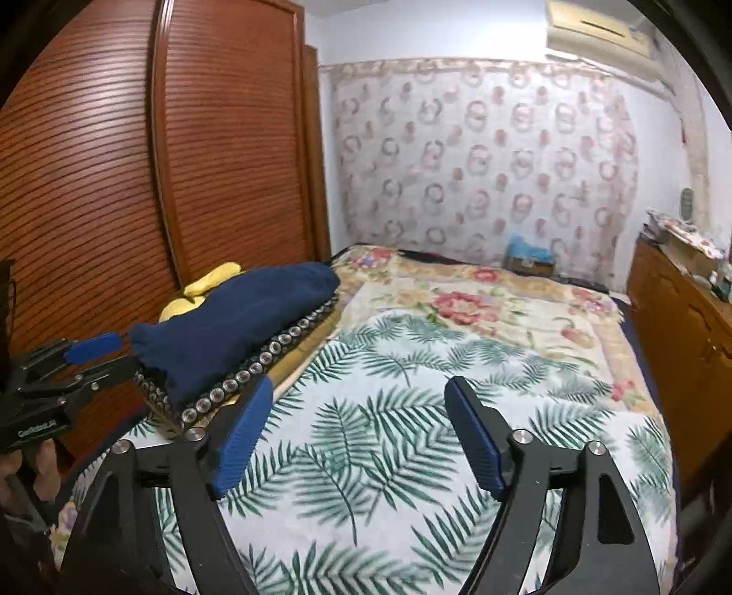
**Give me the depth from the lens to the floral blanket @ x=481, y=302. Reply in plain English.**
I'd say 104.6 cm.

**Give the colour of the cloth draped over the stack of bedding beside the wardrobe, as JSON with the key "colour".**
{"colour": "navy blue"}

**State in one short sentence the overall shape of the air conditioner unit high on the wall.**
It is a long rectangular box.

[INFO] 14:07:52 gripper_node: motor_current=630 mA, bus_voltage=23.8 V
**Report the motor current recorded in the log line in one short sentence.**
The motor current was 630 mA.

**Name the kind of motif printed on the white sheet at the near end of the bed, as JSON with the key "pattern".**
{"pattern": "palm or fern leaves"}

